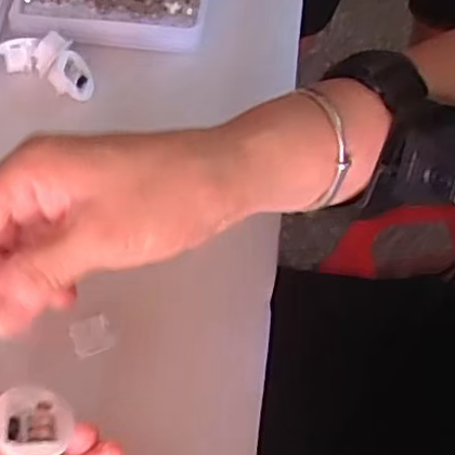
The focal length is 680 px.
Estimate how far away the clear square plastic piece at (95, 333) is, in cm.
36.0
